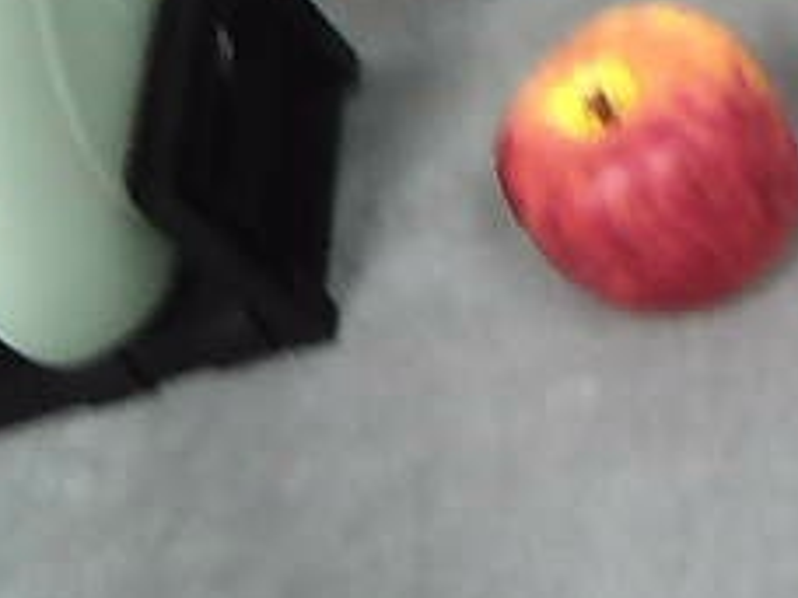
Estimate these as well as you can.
(1) Is the apple under 3 centimeters wide?
Solution: No
(2) what sideways direction should the apple move in to be centred in the image horizontally?
Solution: left
